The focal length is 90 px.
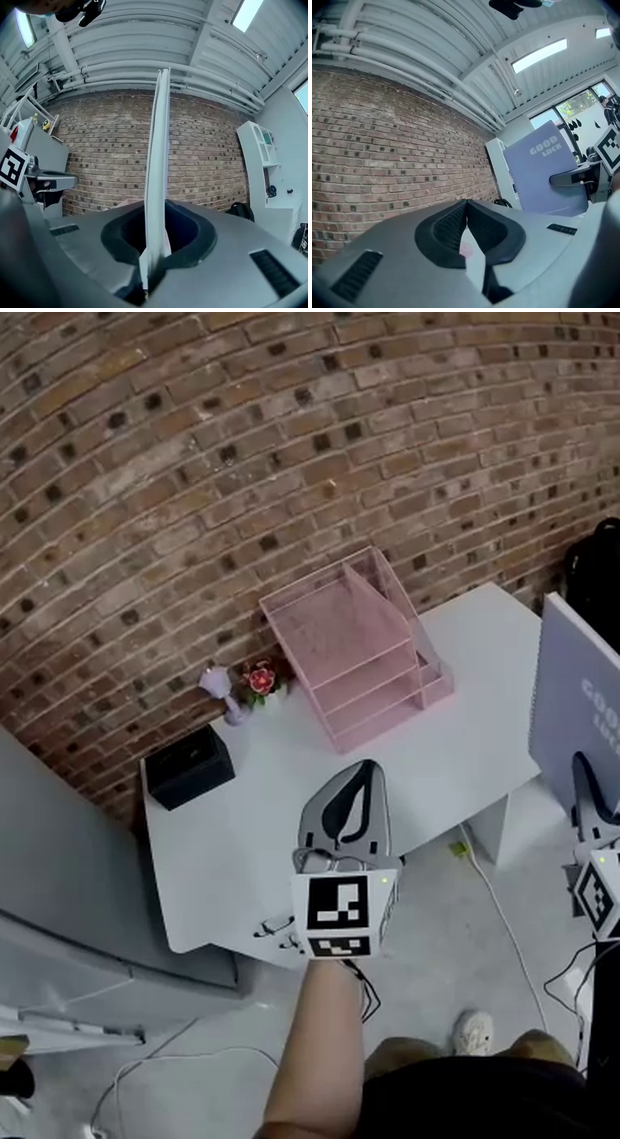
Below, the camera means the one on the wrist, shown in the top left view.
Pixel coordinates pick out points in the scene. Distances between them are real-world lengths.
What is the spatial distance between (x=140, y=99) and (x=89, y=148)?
0.921 metres

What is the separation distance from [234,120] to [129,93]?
72.89 inches

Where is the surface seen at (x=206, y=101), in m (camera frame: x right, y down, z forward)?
(0.901, -0.926, 1.301)

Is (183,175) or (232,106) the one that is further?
(232,106)

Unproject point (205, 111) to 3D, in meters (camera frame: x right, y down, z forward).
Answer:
(0.790, -0.666, 1.209)

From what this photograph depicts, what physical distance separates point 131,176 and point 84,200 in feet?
1.839

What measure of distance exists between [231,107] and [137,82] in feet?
5.956

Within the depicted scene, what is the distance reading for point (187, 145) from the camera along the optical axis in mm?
999

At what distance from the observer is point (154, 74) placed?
0.996 meters

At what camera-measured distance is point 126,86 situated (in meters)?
1.237

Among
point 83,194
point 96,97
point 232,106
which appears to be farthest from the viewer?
point 232,106

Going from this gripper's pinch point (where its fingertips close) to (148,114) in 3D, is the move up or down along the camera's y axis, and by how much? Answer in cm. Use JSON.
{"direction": "up", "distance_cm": 55.2}

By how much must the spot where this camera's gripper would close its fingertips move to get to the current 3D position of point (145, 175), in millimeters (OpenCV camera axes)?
(-88, 154, 765)

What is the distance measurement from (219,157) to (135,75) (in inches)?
61.09

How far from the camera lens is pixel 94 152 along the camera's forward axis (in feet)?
2.983

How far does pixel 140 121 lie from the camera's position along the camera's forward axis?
105.6cm

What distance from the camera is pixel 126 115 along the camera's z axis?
3.529 feet

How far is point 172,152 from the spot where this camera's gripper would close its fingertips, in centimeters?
88.1

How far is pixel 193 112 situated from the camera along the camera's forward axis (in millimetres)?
1176

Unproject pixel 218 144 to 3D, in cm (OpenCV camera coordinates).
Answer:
(85.0, -13.5, 104.1)

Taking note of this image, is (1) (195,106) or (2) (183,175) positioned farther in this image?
(1) (195,106)

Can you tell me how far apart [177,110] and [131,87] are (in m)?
0.832

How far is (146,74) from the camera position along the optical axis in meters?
0.994

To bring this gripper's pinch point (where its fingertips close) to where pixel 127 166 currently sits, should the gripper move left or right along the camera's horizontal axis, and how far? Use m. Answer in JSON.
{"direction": "left", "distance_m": 0.269}

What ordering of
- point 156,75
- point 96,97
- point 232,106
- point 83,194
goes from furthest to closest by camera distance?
point 232,106
point 96,97
point 156,75
point 83,194

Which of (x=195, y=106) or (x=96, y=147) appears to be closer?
(x=96, y=147)

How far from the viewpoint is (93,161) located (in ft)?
2.881
